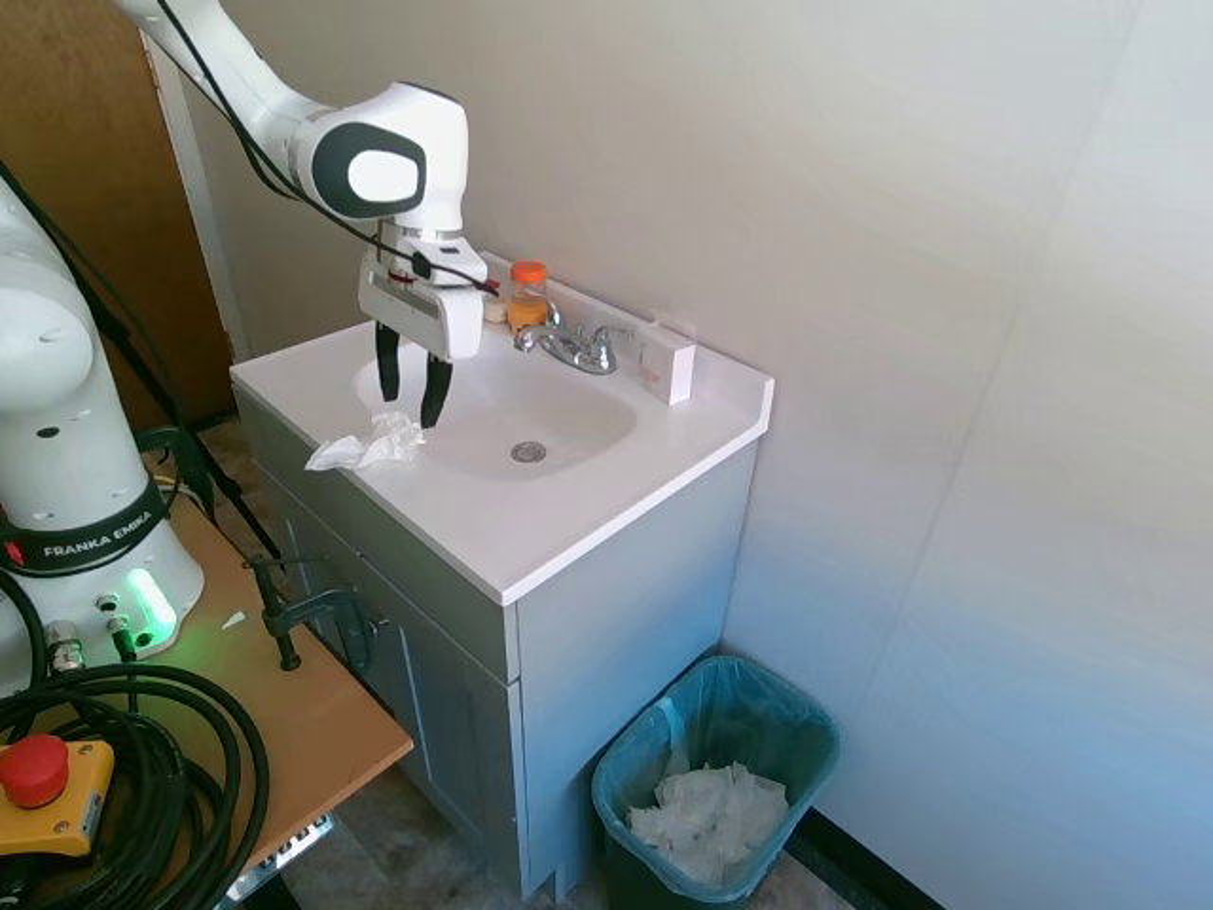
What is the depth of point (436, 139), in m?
0.72
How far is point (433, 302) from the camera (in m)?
0.78
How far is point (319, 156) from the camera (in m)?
0.66
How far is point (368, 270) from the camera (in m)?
0.86
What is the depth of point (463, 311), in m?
0.76
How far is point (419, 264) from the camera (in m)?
0.75
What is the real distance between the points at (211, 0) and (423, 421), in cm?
42.5
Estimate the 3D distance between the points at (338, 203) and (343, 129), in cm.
6.3
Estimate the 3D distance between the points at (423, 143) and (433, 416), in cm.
28.9
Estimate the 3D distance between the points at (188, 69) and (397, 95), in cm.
17.6
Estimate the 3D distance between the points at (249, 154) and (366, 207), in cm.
15.4
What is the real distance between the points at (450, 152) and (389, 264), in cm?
13.0
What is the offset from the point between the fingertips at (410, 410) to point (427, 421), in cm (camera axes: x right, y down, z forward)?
2.9, 1.5, -3.5
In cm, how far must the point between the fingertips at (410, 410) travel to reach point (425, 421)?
4.8
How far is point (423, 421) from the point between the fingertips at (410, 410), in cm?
4.9
